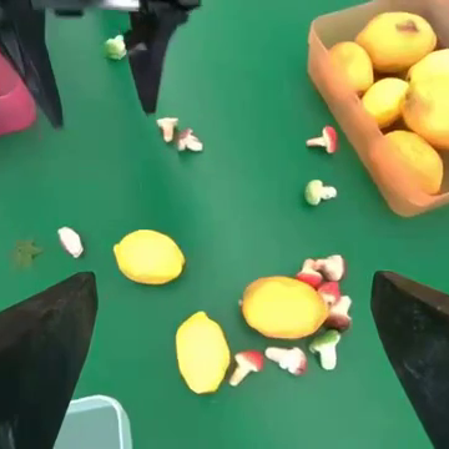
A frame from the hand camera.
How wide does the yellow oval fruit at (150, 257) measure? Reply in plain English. The yellow oval fruit at (150, 257): about 3 inches.
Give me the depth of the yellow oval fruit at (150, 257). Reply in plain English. Its depth is about 16 inches.
